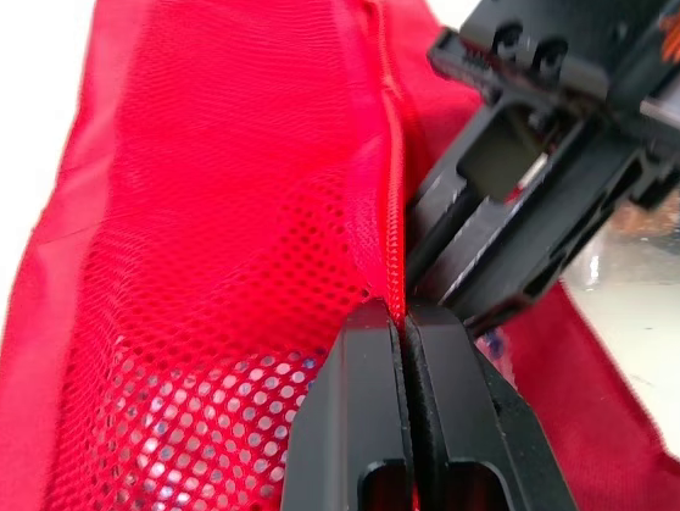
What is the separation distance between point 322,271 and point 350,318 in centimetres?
3.4

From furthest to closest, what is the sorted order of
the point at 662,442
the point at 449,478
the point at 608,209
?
1. the point at 662,442
2. the point at 608,209
3. the point at 449,478

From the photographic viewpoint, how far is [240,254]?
0.415ft

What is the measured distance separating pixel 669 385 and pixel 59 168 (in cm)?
22.2

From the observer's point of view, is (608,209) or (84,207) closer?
(608,209)

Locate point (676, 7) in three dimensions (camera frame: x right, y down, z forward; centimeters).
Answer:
(5.4, -4.0, 7.6)

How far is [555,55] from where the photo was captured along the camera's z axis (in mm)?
91

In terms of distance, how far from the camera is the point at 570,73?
0.087 meters

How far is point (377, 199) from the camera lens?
11.1cm

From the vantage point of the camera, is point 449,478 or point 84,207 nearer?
point 449,478

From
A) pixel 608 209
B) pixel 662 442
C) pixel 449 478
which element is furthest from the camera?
pixel 662 442

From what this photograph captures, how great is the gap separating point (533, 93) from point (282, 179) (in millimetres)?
70

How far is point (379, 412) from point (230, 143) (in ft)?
0.367

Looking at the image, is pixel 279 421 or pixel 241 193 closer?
pixel 279 421

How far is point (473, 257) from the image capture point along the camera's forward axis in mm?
100

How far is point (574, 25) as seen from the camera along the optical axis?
0.287ft

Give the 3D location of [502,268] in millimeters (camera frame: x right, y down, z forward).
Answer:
(34, 3, 99)

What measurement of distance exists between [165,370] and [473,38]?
101 millimetres

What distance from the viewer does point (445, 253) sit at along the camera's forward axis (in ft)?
0.342

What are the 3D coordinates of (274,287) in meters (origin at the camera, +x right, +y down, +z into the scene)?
(-0.015, 0.007, 0.114)

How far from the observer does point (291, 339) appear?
0.110 metres

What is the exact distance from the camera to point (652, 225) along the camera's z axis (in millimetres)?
160
